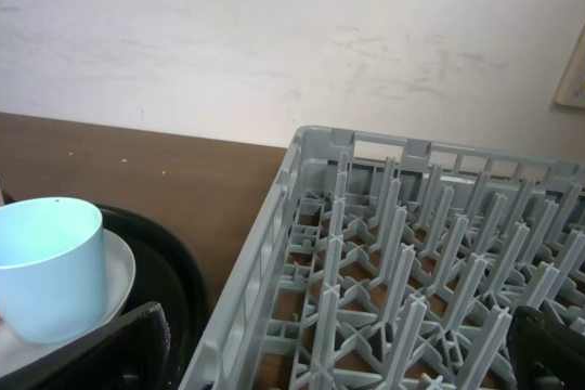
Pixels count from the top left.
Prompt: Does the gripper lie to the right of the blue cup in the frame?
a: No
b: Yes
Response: b

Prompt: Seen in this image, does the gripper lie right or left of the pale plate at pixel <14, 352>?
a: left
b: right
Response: b

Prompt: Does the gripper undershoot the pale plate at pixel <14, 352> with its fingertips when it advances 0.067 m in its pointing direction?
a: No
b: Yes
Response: b

